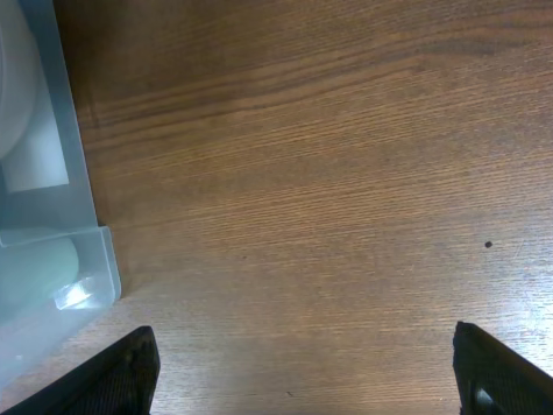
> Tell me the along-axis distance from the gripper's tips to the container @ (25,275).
15.1 centimeters
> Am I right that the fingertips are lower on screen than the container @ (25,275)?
yes
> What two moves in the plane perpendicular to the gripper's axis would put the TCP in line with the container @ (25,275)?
19.6 centimeters to the left, 8.4 centimeters down
